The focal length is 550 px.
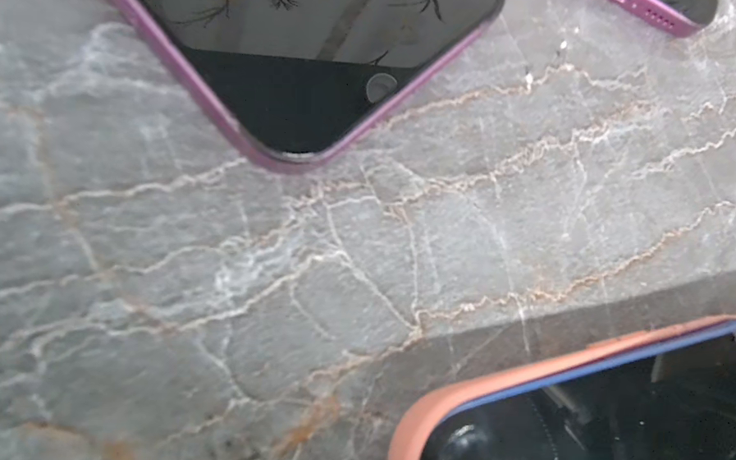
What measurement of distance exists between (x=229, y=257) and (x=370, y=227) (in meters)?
0.026

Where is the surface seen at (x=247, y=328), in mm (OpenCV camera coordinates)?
(-20, 16, 99)

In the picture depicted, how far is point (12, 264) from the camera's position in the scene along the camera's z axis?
0.091m

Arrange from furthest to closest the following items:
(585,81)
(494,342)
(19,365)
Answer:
(585,81) → (494,342) → (19,365)

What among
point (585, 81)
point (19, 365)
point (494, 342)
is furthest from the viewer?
point (585, 81)

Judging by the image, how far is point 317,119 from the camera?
4.05 inches

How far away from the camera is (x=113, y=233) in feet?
0.315

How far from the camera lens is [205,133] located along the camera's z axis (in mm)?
103

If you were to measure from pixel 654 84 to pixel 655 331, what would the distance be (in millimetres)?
65

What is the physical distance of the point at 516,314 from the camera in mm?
116

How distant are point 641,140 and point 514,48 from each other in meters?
0.043

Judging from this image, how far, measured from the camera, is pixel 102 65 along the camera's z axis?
0.330ft

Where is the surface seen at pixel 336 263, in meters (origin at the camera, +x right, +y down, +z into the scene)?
(-0.005, 0.006, 0.106)

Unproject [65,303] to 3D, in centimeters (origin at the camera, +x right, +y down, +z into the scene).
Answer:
(-4.4, 1.1, 9.2)

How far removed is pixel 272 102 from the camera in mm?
101

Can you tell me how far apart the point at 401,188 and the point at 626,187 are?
6.3cm

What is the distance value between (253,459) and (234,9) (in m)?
0.071

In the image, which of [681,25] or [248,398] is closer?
[248,398]

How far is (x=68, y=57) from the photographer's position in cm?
9.9

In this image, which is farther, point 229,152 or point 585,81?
point 585,81

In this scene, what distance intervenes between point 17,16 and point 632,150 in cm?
12.9

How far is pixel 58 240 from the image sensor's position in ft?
0.307

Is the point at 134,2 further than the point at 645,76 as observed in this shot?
No
